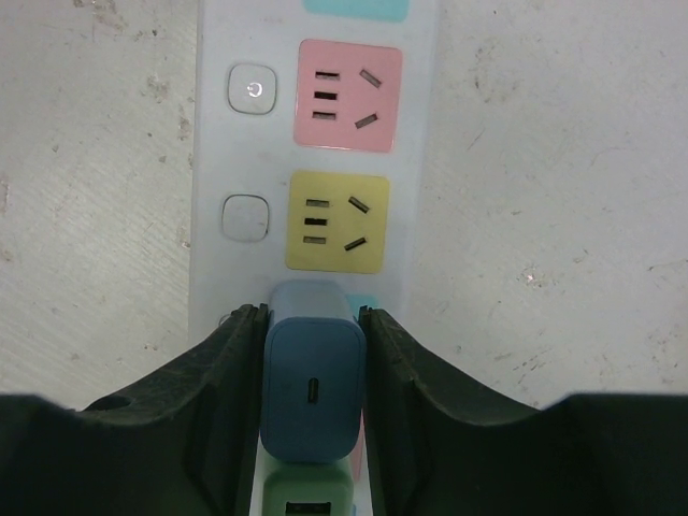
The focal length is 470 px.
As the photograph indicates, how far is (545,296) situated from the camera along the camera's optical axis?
21.2 centimetres

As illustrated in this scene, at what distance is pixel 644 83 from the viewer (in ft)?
0.655

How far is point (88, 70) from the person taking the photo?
16.8 centimetres

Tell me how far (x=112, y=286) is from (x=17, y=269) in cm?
3.7

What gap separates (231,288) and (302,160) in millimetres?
52

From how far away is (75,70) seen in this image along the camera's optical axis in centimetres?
16.7

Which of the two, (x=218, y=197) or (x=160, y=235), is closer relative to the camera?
(x=218, y=197)

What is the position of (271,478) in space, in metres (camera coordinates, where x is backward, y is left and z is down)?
(-0.129, 0.020, 0.062)

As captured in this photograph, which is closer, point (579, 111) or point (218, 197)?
point (218, 197)

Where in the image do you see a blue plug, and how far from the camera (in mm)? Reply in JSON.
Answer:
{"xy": [313, 376], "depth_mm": 127}

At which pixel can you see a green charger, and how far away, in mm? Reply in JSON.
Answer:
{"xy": [304, 495], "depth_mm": 129}

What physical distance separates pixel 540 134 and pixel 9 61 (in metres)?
0.208

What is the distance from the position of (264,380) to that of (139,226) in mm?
93

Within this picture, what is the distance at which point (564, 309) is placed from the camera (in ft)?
0.704

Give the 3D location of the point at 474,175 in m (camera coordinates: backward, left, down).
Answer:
(-0.197, -0.054, -0.034)

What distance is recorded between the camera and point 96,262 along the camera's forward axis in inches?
7.13

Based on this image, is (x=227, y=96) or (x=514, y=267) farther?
(x=514, y=267)

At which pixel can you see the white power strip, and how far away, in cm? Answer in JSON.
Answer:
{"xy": [213, 140], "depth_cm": 15.4}

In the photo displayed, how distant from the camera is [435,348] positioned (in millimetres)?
209

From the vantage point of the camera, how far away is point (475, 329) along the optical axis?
0.690ft
